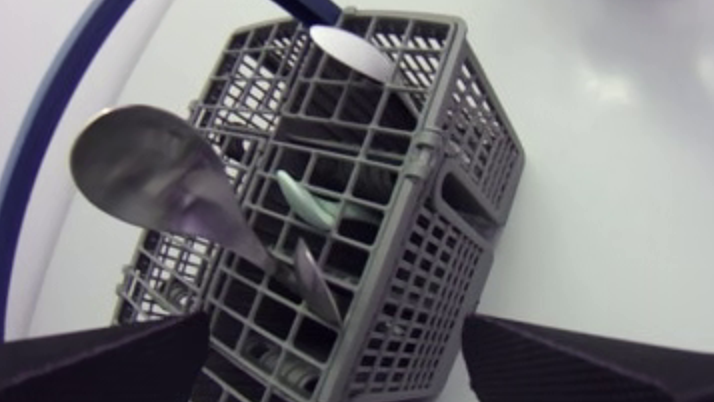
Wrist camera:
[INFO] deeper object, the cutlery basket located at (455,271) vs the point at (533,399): The cutlery basket located at (455,271).
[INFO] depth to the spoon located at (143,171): 12.8 centimetres.
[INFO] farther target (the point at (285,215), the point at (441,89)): The point at (285,215).
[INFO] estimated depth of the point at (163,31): 59.7 centimetres.
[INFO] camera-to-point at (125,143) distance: 11.9 centimetres.
